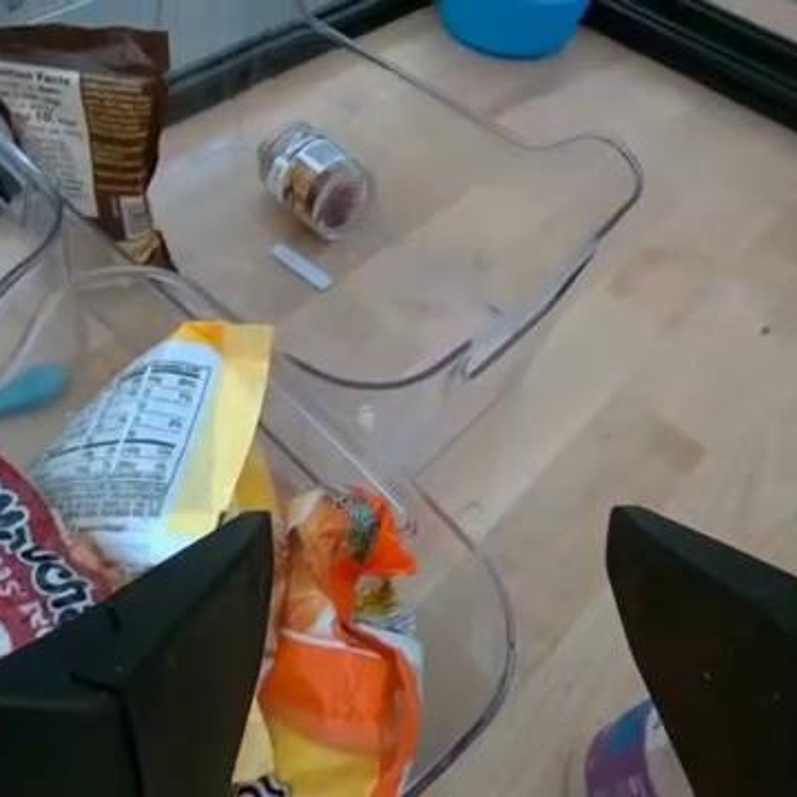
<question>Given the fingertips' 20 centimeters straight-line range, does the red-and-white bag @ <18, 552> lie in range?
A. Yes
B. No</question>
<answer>A</answer>
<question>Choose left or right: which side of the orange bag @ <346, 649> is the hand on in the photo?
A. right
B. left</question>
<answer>A</answer>
